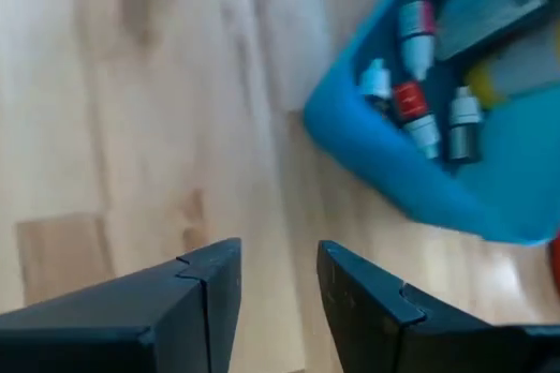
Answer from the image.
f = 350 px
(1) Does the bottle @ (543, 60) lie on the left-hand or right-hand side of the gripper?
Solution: right
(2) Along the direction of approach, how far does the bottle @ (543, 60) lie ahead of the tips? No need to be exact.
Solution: 4 inches
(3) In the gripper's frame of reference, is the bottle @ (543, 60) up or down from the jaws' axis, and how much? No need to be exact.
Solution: up 2 inches
